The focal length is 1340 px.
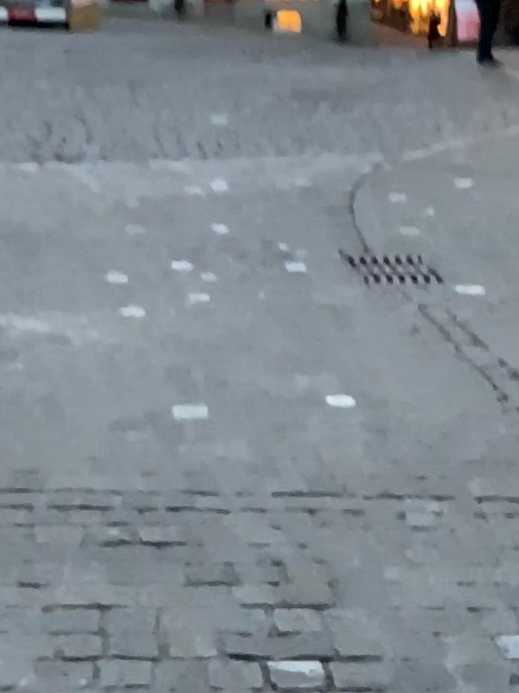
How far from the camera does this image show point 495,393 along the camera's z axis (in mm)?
4328

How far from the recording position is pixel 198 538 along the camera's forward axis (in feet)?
10.4

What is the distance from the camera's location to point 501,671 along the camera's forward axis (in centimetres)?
265

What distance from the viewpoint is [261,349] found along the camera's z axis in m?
4.58

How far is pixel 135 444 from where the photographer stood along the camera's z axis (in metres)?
3.80

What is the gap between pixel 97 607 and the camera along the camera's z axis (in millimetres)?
2806
